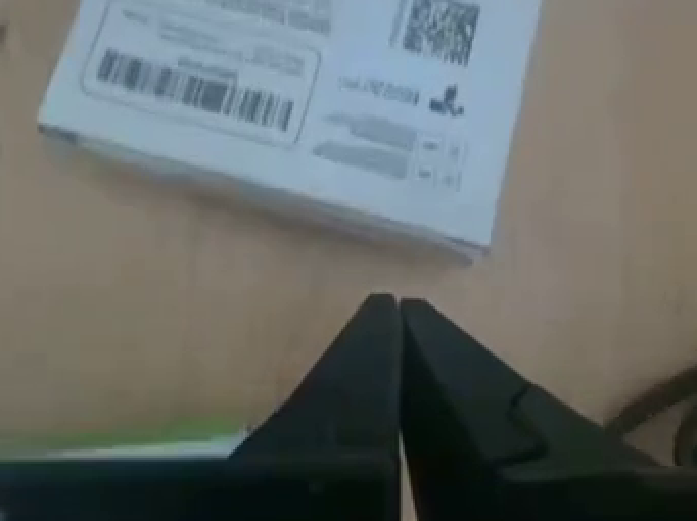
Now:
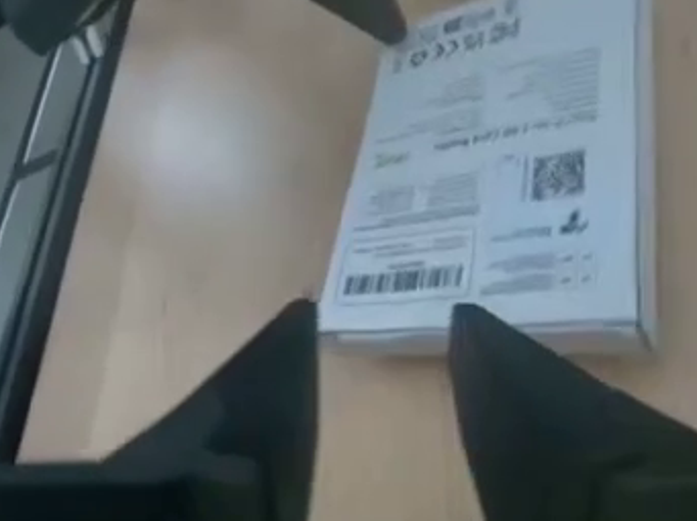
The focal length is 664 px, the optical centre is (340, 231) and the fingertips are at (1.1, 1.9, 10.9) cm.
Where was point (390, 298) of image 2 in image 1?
[176, 112]
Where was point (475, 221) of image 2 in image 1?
[320, 44]
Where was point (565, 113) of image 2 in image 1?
out of view
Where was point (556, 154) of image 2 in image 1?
out of view
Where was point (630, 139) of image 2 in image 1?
[531, 19]
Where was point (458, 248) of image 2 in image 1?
[291, 74]
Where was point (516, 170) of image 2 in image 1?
out of view
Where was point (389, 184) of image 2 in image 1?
out of view
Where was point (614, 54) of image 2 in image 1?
out of view
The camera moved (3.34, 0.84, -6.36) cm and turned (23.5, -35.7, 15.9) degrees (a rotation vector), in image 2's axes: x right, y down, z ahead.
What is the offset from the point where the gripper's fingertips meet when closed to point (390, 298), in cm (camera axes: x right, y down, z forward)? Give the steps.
In image 1: (176, 112)
Lens distortion: small
Corrected for the turn = (176, 112) rotated by (-23.5, 35.7, -15.9) degrees = (621, 386)
Parallax in x = 621 - 390 = 231 px
Pixels from centre = 621 - 340 = 281 px
Depth = (focal length × move right - pixels from centre × move ahead) / parallax = (664 × 3.34 - 281 × (-6.36)) / 231 = (2217.76 - (-1787.16)) / 231 = 4004.92 / 231 = 17.3 cm
Right of the camera = (x - centre x) × depth / focal length = (390 - 340) × 17.3 / 664 = 1.3 cm
Down from the camera = (y - centre y) × depth / focal length = (298 - 231) × 17.3 / 664 = 1.7 cm
Offset = (right, down, depth) - fingertips = (1.3, 1.7, 17.3) - (1.1, 1.9, 10.9) = (0.2, -0.2, 6.4) cm
Between the fingers? no
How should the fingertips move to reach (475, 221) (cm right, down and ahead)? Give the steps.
In image 1: (320, 44)
Lens distortion: small
Corrected for the turn = (320, 44) rotated by (-23.5, 35.7, -15.9) degrees = (759, 268)
Parallax in x = 759 - 475 = 284 px
Pixels from centre = 759 - 340 = 419 px
Depth = (focal length × move right - pixels from centre × move ahead) / parallax = (664 × 3.34 - 419 × (-6.36)) / 284 = (2217.76 - (-2664.84)) / 284 = 4882.6 / 284 = 17.2 cm
Right of the camera = (x - centre x) × depth / focal length = (475 - 340) × 17.2 / 664 = 3.5 cm
Down from the camera = (y - centre y) × depth / focal length = (221 - 231) × 17.2 / 664 = -0.3 cm
Offset = (right, down, depth) - fingertips = (3.5, -0.3, 17.2) - (1.1, 1.9, 10.9) = (2.4, -2.2, 6.3) cm
Between the fingers? no
